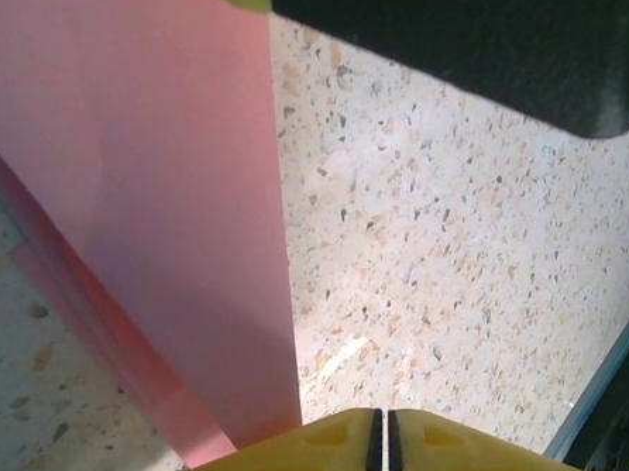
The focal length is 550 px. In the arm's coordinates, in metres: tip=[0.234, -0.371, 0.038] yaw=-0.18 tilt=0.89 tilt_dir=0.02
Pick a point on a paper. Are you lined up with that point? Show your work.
Paper: at (140, 178)
Where the gripper would land, going straight down: (289, 381)
Gap right in the image ≈ -0.026 m
Gap up in the image ≈ 0.046 m
Image right, in the arm's axes = (cos(yaw), sin(yaw)) = (cos(-0.18), sin(-0.18)) = (0.984, -0.179)
Image up, in the arm's axes = (-sin(yaw), cos(yaw)) = (0.179, 0.984)
Move = gap right · image right + gap up · image up = -0.026 · (0.984, -0.179) + 0.046 · (0.179, 0.984) = (-0.017, 0.050) m
Goal = tip + move = (0.234, -0.371) + (-0.017, 0.050) = (0.217, -0.321) m
Distance to move = √((-0.017)² + 0.050²) = 0.053 m
Lined up (within 0.02 m)? 0.053 ≥ 0.02, so no
